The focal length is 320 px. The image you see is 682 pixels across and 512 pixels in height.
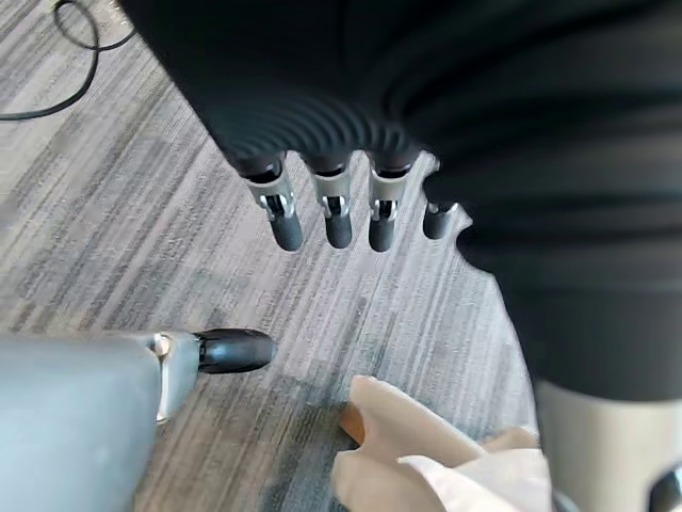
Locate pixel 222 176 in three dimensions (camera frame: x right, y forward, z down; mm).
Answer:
(-237, 597, -165)

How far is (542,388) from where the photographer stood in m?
0.073

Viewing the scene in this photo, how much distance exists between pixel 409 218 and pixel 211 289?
1.341ft

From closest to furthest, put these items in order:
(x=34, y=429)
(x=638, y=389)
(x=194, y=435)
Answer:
1. (x=638, y=389)
2. (x=34, y=429)
3. (x=194, y=435)

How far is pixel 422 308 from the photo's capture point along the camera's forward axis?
2.105 feet

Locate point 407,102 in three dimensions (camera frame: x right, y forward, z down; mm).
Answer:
(11, 64, -32)

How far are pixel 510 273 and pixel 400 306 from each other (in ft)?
1.891

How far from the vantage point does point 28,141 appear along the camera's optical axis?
0.543 metres

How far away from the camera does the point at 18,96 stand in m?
0.550

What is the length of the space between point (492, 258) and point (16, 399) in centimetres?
17.8

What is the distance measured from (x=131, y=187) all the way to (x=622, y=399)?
2.242 ft

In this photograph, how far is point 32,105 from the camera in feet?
1.817

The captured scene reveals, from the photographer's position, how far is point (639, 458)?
0.063 m

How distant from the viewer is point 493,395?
0.635 m

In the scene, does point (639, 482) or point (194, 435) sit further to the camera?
point (194, 435)

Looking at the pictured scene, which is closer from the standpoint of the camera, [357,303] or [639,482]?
[639,482]

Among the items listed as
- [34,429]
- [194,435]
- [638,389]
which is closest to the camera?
[638,389]

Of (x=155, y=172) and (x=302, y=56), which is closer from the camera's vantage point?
(x=302, y=56)

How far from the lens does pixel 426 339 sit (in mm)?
630

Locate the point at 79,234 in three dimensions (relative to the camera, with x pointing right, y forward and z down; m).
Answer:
(-0.449, 0.536, -0.053)

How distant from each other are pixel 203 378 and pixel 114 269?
232 millimetres

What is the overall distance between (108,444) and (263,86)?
0.654ft

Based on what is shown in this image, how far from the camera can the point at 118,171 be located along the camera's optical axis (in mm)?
564
